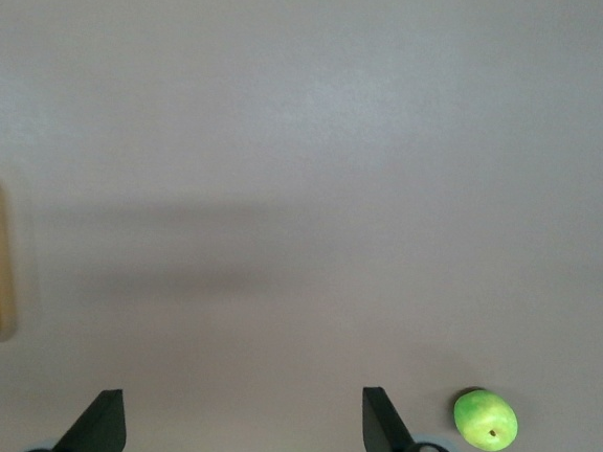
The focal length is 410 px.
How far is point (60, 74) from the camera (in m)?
0.540
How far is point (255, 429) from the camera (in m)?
0.663
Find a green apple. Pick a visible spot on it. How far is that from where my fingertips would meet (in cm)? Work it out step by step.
Where the fingertips would meet: pixel (243, 395), depth ≈ 16.4 cm
Green apple: pixel (485, 419), depth ≈ 57.2 cm
Forward = object depth − fingertip depth = 57.2 − 16.4 = 40.8 cm
Right of the fingertips ≈ 31.7 cm
Down from the fingertips ≈ 18.4 cm
Distance = √(forward² + right² + down²) = √(40.8² + 31.7² + 18.4²) = 54.8 cm
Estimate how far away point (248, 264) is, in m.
0.594
